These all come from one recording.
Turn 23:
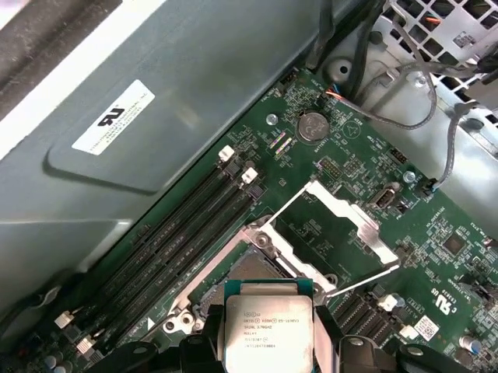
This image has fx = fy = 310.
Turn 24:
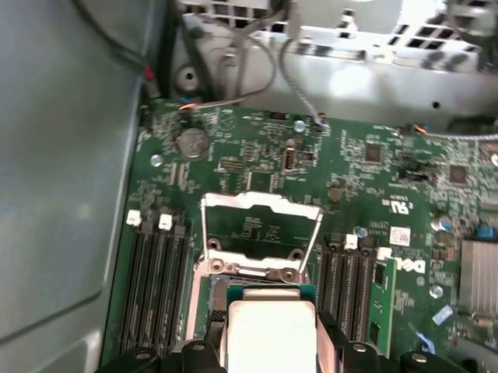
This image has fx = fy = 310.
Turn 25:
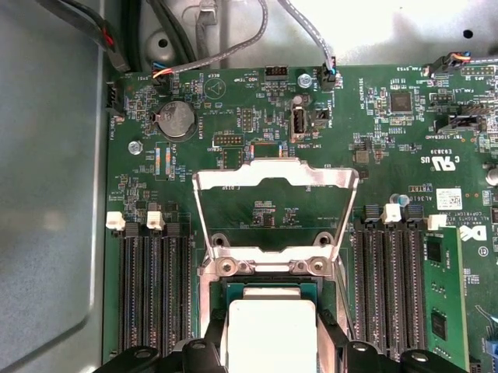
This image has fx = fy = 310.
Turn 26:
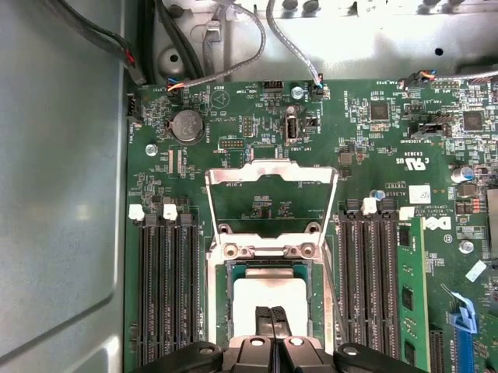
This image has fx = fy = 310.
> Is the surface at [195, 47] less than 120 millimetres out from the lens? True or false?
false
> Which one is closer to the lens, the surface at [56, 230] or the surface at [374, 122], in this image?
surface at [56, 230]
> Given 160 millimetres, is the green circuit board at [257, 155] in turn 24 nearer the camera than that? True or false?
false
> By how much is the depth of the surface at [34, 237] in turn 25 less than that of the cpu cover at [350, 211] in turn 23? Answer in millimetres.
31
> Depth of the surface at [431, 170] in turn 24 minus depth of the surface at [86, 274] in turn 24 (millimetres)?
35
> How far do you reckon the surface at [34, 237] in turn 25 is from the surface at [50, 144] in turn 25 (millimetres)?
39
